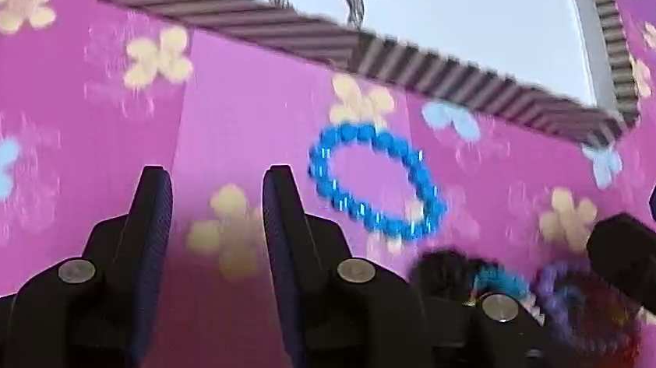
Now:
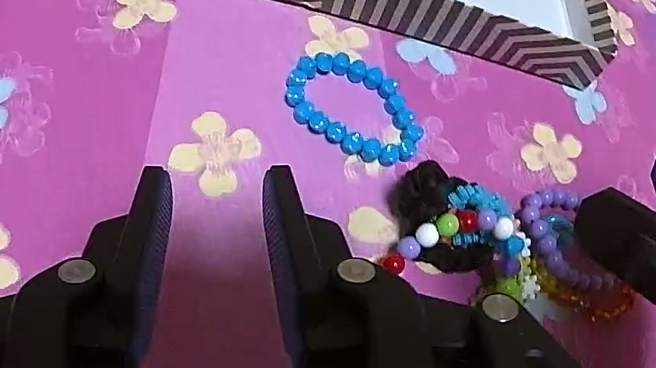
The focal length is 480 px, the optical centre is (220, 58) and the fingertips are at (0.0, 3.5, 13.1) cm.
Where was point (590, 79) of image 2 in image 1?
[610, 141]
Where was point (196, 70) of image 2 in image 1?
[214, 138]
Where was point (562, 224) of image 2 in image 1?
[575, 296]
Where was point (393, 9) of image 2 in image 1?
[422, 74]
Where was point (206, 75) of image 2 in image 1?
[224, 144]
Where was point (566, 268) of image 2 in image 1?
[575, 338]
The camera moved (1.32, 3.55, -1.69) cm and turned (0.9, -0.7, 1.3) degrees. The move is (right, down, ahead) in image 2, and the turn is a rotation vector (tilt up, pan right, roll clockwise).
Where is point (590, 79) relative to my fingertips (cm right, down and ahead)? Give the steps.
In image 1: (610, 141)
Lens distortion: too large to triangulate
Depth ≈ 22.7 cm
Right of the camera ≈ 22.5 cm
Down from the camera ≈ 1.3 cm
From the fingertips = (right, down, depth) - fingertips = (22.5, 1.3, 22.7) - (0.0, 3.5, 13.1) = (22.5, -2.2, 9.6) cm
If I closed now, would that point be between the fingertips? no
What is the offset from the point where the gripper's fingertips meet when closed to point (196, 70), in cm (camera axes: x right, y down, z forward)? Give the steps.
In image 1: (214, 138)
Lens distortion: small
Without the rotation = (214, 138) rotated by (-0.9, 0.7, -1.3) degrees = (222, 146)
Disparity in y = 146 - 70 = 76 px
Pixels from centre = 146 - 58 = 88 px
Depth = (focal length * move down - pixels from centre * move ahead) / disparity = (480 * 3.55 - 88 * (-1.69)) / 76 = (1704 - (-148.72)) / 76 = 1852.72 / 76 = 24.4 cm
Right of the camera = (x - centre x) * depth / focal length = (196 - 220) * 24.4 / 480 = -1.2 cm
Down from the camera = (y - centre y) * depth / focal length = (70 - 58) * 24.4 / 480 = 0.6 cm
From the fingertips = (right, down, depth) - fingertips = (-1.2, 0.6, 24.4) - (0.0, 3.5, 13.1) = (-1.2, -2.9, 11.3) cm
If I closed now, would that point be between the fingertips? no
